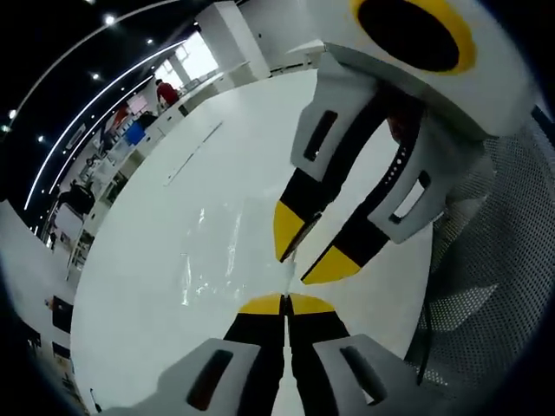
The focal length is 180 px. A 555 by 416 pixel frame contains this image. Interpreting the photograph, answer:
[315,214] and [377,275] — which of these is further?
[377,275]

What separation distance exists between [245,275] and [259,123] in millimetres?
383

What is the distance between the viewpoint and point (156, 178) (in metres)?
0.522

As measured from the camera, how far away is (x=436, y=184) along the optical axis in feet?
0.189

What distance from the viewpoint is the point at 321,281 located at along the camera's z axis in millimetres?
120

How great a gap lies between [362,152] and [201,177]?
0.339m

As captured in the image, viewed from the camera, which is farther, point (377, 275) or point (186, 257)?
point (186, 257)

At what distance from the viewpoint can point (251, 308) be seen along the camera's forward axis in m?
0.089

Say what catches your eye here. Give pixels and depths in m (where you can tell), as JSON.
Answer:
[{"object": "clear plastic zip bag", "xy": [221, 251]}, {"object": "white table", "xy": [156, 286], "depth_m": 0.259}]

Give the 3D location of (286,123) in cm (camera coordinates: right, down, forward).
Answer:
(1.0, -19.9, 39.4)

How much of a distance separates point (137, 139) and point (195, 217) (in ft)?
7.205

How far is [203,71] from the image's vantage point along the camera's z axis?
364.1 centimetres

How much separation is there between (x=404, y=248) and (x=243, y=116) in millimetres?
553

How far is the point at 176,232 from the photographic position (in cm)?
31.7

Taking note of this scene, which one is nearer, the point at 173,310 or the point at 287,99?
the point at 173,310

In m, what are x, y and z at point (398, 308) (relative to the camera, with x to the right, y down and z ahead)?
(0.114, 0.098, 0.135)

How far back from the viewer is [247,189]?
0.307 meters

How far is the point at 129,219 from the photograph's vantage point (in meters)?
0.455
